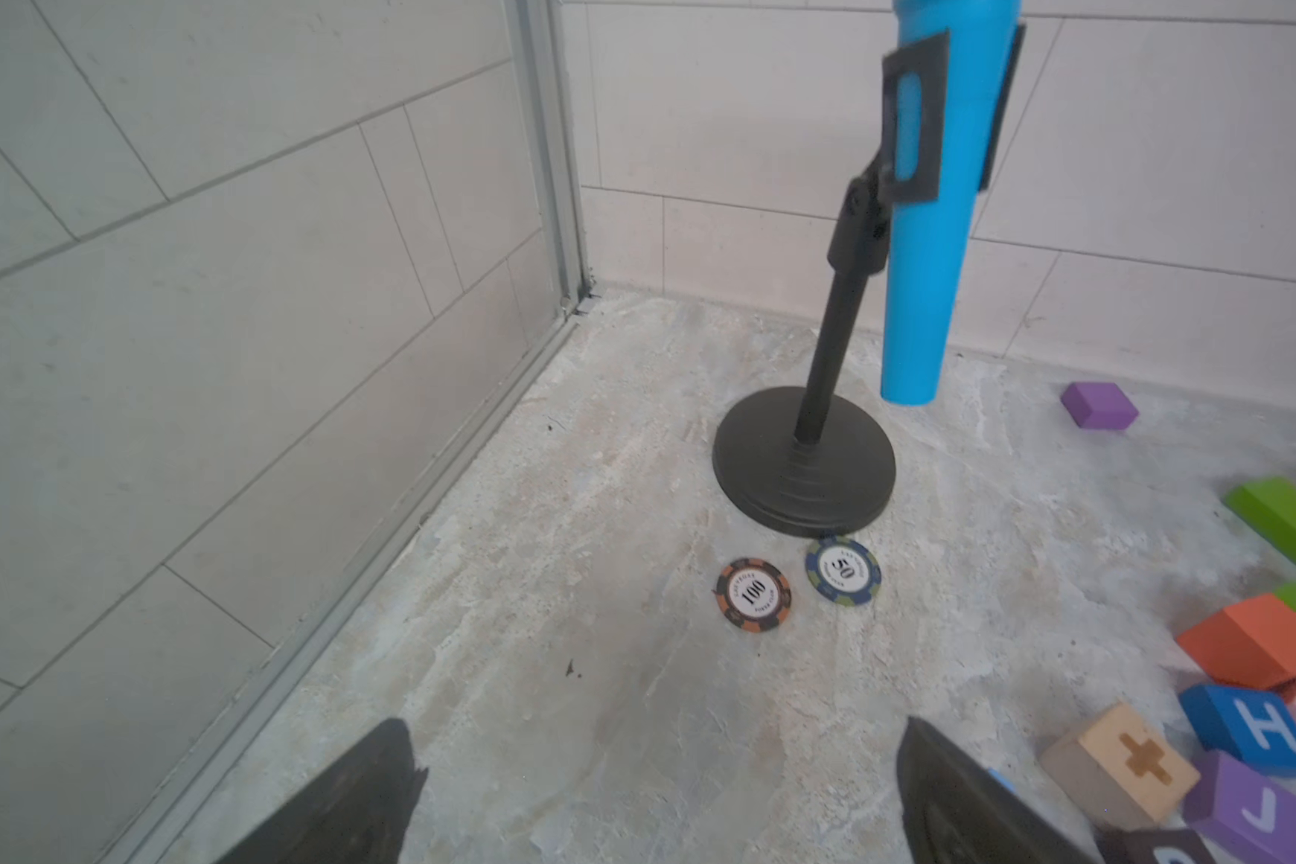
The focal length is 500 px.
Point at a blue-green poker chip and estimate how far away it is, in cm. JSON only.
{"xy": [843, 568], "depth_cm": 27.2}
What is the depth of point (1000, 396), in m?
0.360
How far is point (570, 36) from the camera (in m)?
0.386
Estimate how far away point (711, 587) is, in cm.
27.0
